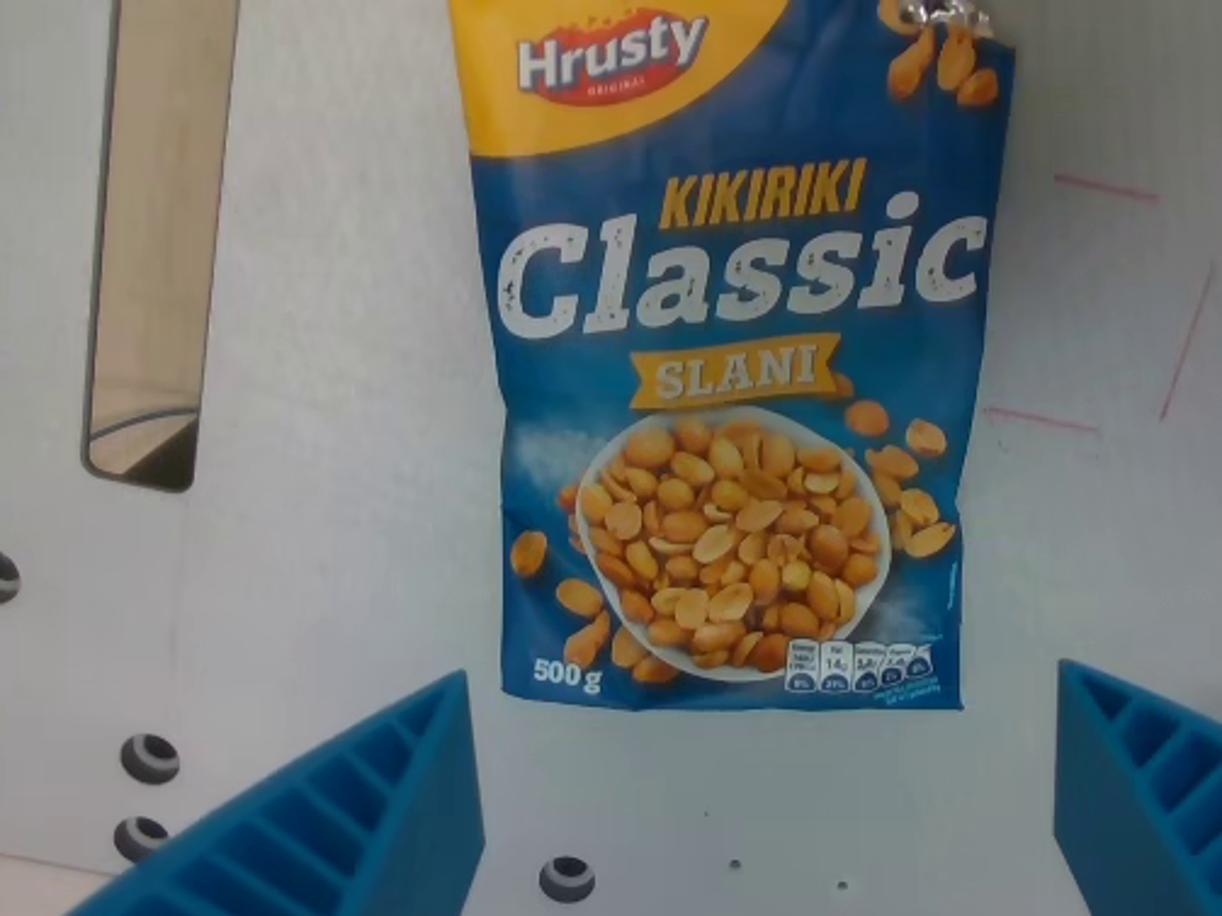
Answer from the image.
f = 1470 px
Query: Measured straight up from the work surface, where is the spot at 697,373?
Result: 36 mm
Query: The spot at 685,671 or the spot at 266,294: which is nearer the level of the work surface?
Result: The spot at 266,294
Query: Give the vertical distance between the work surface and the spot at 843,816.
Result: 0 mm
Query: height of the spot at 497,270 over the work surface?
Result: 28 mm
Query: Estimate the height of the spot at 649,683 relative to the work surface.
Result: 24 mm
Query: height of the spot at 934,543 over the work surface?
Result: 36 mm
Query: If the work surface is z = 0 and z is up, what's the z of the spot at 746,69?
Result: 35 mm
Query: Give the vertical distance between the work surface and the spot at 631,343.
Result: 34 mm
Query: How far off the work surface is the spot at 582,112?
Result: 32 mm
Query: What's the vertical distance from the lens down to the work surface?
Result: 410 mm
